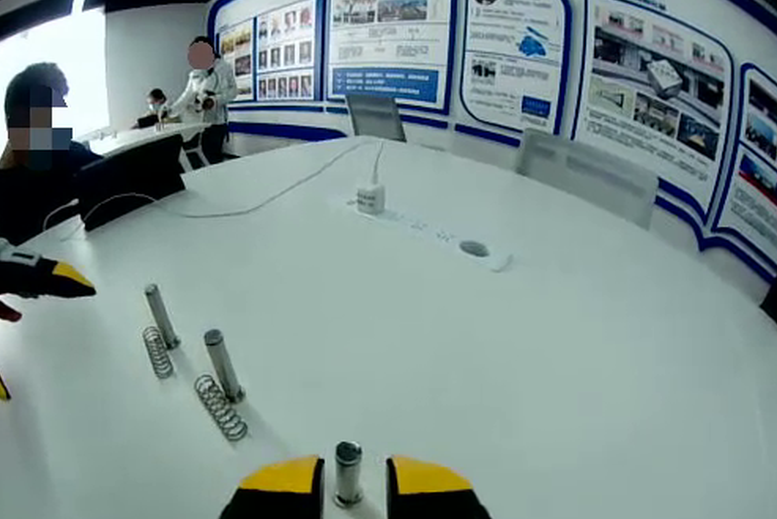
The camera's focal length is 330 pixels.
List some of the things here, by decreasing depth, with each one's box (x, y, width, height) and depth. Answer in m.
- gray office chair: [345, 93, 62, 49], 1.755 m
- gray office chair: [517, 131, 142, 98], 0.665 m
- black laptop: [76, 133, 108, 97], 0.465 m
- white power adapter: [356, 147, 29, 69], 0.452 m
- white power strip: [339, 199, 173, 74], 0.392 m
- metal coil spring: [142, 327, 31, 52], 0.242 m
- metal coil spring: [194, 374, 53, 68], 0.212 m

